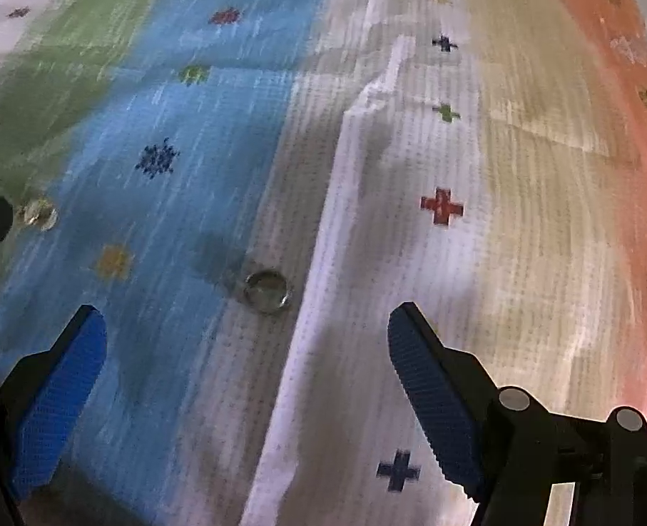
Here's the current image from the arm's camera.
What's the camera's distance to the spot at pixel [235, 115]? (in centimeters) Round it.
About 21 cm.

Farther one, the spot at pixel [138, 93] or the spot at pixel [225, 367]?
The spot at pixel [138, 93].

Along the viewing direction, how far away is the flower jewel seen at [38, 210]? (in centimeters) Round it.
About 19 cm.

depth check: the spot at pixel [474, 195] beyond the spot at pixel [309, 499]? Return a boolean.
True

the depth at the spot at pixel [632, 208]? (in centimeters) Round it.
About 21 cm.

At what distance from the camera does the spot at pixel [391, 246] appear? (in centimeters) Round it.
About 19 cm.

